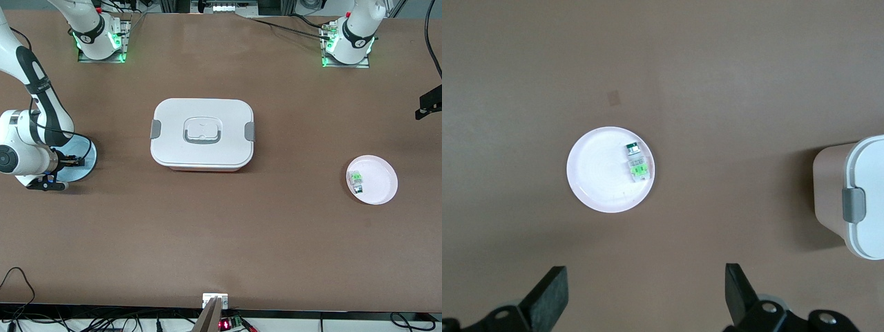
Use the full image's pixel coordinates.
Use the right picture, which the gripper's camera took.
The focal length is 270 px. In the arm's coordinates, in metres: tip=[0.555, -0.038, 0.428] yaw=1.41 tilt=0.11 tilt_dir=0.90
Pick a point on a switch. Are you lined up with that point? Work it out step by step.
Switch: pixel (637, 163)
Spot straight below the gripper: (641, 171)
Gap right in the picture ≈ -0.009 m
Gap up in the picture ≈ 0.017 m
Picture right, in the arm's axes = (cos(yaw), sin(yaw)) = (cos(1.41), sin(1.41)) = (0.160, 0.987)
Picture up, in the arm's axes = (-sin(yaw), cos(yaw)) = (-0.987, 0.160)
Move = gap right × picture right + gap up × picture up = -0.009 × (0.160, 0.987) + 0.017 × (-0.987, 0.160) = (-0.018, -0.006) m
Goal = tip + move = (0.555, -0.038) + (-0.018, -0.006) = (0.537, -0.044) m
Length of the move = √((-0.018)² + (-0.006)²) = 0.019 m
Lined up (within 0.02 m)? 0.019 < 0.02, so yes
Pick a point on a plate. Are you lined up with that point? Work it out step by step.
Plate: pixel (597, 176)
Spot straight below the gripper: (641, 171)
Gap right in the picture ≈ -0.094 m
Gap up in the picture ≈ -0.012 m
Picture right, in the arm's axes = (cos(yaw), sin(yaw)) = (cos(1.41), sin(1.41)) = (0.160, 0.987)
Picture up, in the arm's axes = (-sin(yaw), cos(yaw)) = (-0.987, 0.160)
Move = gap right × picture right + gap up × picture up = -0.094 × (0.160, 0.987) + (-0.012) × (-0.987, 0.160) = (-0.003, -0.095) m
Goal = tip + move = (0.555, -0.038) + (-0.003, -0.095) = (0.552, -0.133) m
Length of the move = √((-0.003)² + (-0.095)²) = 0.095 m
Lined up (within 0.02 m)? 0.095 ≥ 0.02, so no
